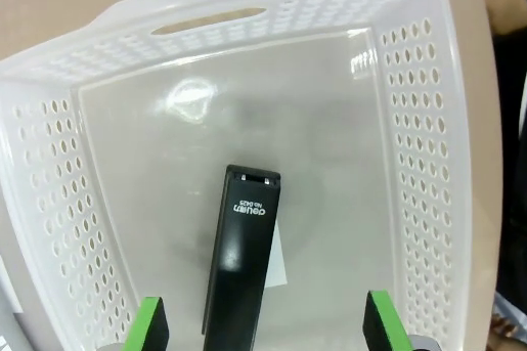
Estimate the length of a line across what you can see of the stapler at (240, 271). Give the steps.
Real size ~ 2.9 cm
Opposite edges: (211, 267), (265, 276)
Size in the image = sqrt((265 - 211)**2 + (276 - 267)**2) = 55 px
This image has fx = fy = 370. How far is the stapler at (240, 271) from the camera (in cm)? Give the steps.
Depth = focal length * real size / size in the image = 370 * 2.9 / 55 = 19.5 cm
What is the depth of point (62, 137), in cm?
19.3
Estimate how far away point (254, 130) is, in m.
0.22
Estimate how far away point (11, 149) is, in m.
0.15
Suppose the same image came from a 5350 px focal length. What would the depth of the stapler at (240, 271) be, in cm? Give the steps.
Depth = focal length * real size / size in the image = 5350 * 2.9 / 55 = 282.1 cm
